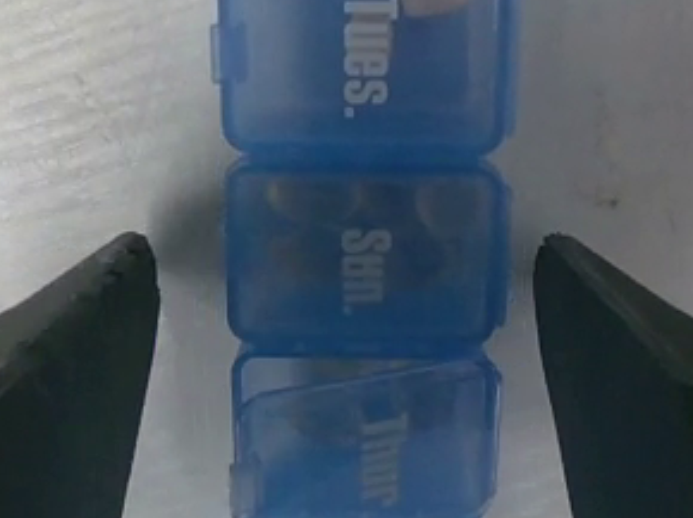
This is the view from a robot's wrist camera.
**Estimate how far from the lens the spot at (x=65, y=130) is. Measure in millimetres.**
about 149 mm

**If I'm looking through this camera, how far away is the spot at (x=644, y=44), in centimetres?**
about 14.1 cm

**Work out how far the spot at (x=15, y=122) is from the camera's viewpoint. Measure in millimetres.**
about 148 mm

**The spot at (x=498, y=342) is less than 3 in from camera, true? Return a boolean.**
false

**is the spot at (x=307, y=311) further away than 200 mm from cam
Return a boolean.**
false

